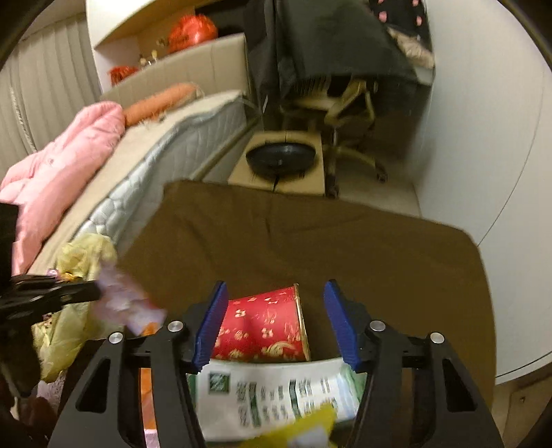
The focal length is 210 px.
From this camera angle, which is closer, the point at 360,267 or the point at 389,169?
the point at 360,267

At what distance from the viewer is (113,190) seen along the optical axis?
399 millimetres

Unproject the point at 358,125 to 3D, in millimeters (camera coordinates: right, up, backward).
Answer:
(398, 516, -898)

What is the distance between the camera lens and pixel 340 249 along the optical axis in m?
0.240

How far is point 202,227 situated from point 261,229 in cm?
8.0

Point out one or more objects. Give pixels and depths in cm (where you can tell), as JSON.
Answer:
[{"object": "white-and-green printed packet", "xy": [276, 393]}, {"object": "beige office chair", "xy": [348, 114], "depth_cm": 76.9}]

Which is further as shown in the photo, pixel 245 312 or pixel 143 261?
pixel 143 261

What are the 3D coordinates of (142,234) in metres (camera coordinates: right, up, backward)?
(-0.194, -0.005, -0.267)

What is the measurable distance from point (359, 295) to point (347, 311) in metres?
0.131

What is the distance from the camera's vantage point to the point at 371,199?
3.318 ft

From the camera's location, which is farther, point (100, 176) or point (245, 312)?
point (100, 176)

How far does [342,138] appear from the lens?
1.119m

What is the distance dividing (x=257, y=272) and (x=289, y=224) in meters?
0.075

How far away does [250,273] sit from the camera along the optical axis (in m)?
0.226

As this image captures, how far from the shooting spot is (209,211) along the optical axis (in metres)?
0.285

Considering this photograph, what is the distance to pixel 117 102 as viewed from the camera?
1.091 m

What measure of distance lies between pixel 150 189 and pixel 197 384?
1.732 ft

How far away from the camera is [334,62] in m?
0.520
